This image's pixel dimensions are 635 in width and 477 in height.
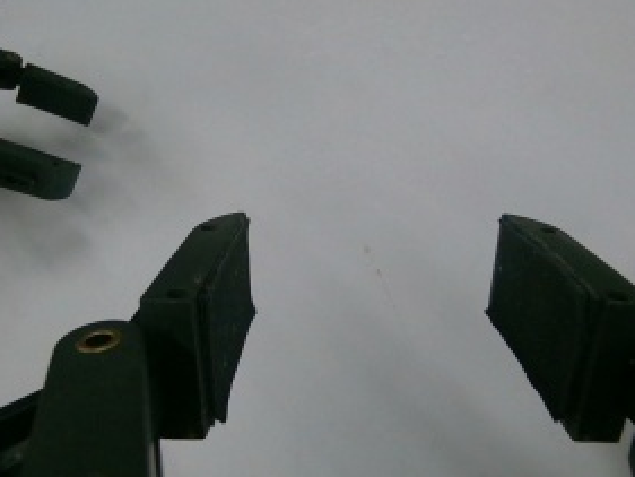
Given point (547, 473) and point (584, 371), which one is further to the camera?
point (547, 473)

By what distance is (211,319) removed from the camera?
0.08 meters

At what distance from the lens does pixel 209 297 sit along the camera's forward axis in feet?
0.25

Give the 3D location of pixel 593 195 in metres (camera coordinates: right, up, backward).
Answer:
(0.132, 0.021, -0.231)

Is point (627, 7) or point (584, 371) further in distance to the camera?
point (627, 7)

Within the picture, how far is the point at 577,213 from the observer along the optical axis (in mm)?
226

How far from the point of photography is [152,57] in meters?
0.36

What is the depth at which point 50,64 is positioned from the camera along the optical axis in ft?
1.23

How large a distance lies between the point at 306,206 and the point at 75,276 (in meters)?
0.12

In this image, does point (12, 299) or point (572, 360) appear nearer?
point (572, 360)

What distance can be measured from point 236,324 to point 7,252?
0.771 ft

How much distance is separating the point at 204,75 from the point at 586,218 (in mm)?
252

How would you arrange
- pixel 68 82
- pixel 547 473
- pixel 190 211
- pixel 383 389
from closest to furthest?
pixel 547 473 < pixel 383 389 < pixel 190 211 < pixel 68 82

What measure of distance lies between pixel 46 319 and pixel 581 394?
0.24 meters

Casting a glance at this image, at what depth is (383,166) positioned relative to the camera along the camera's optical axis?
26.2 centimetres

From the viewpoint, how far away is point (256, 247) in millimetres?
246

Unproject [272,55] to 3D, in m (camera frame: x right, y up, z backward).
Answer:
(-0.031, 0.126, -0.336)

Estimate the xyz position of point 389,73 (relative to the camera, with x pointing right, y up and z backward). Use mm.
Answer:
(45, 103, -305)

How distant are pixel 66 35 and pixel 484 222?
361 millimetres

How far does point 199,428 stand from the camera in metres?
0.08

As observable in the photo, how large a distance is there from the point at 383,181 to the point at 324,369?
10.3 cm

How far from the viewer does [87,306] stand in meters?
0.24

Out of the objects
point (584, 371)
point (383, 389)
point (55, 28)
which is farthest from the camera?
point (55, 28)
